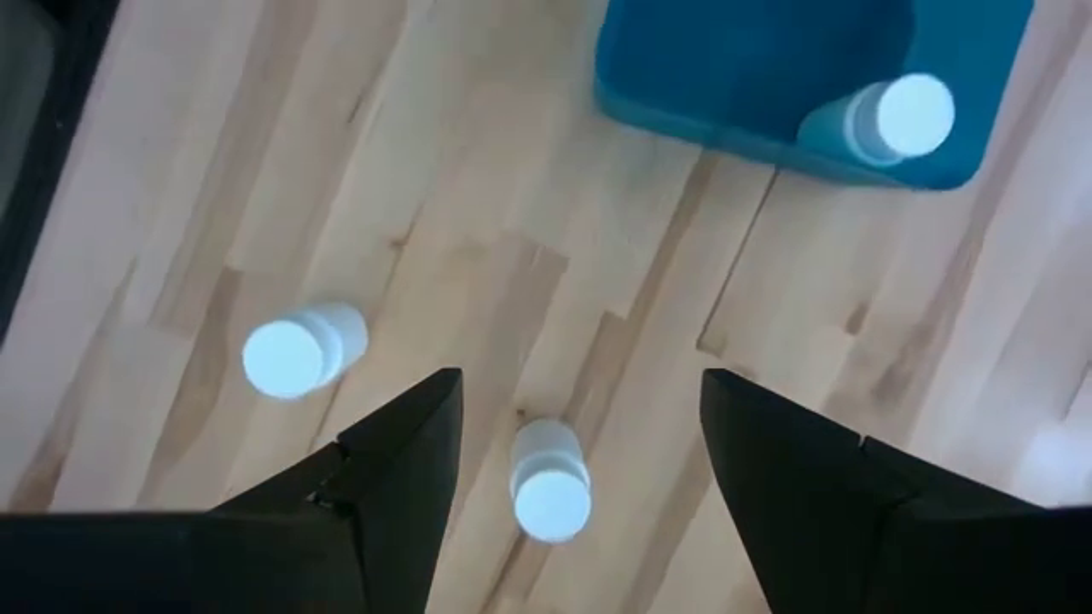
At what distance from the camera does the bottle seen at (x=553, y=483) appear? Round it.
0.26 m.

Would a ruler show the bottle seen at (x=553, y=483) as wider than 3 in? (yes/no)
No.

